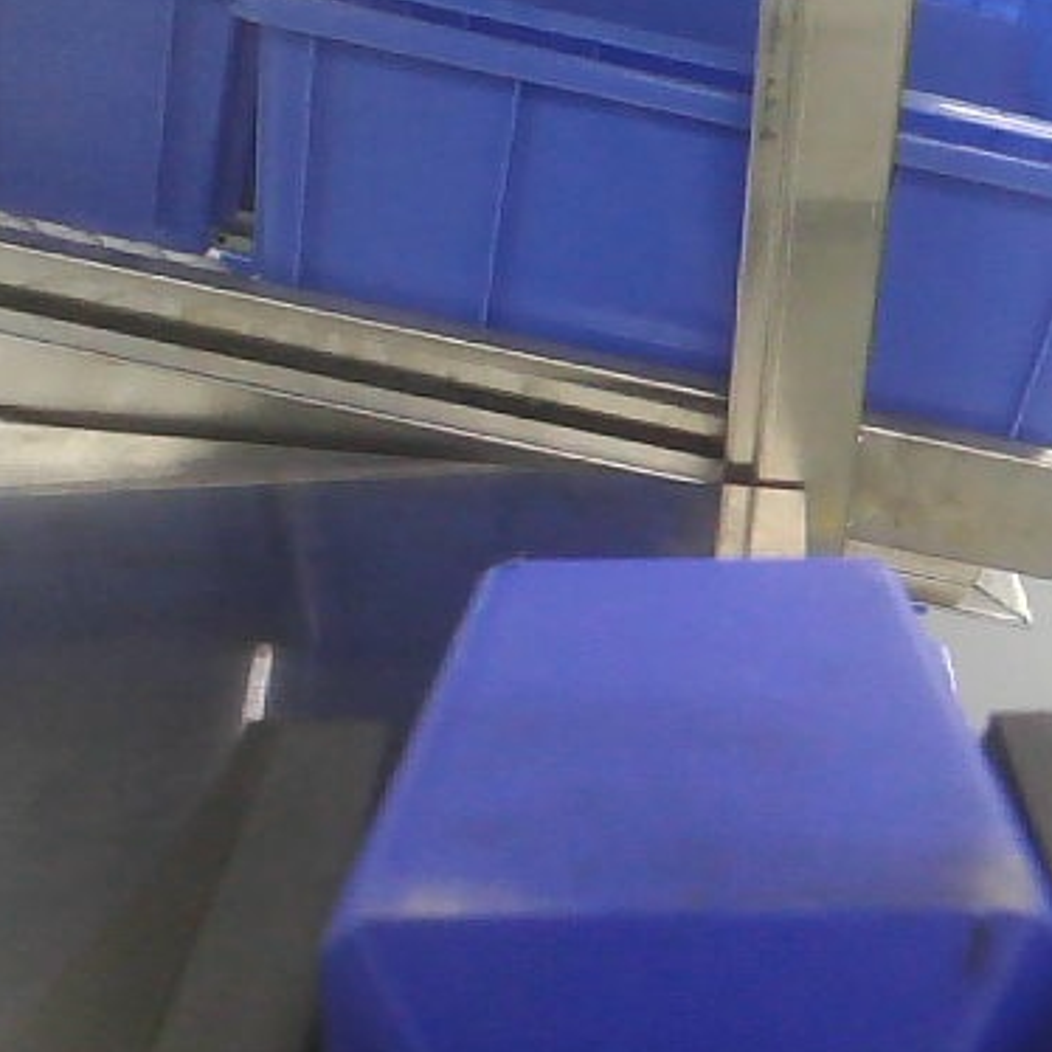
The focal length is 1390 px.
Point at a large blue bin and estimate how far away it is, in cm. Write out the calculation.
Pixel: (701, 887)
Endpoints: (361, 856), (1033, 856)
Apparent size = 1033 − 361 = 672 px
True size ≈ 4.0 cm
Depth = focal length × true size ÷ apparent size = 1390 × 4.0 ÷ 672 = 8.3 cm
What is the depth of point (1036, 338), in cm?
74.6
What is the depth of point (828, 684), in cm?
10.2
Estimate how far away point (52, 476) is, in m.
0.651
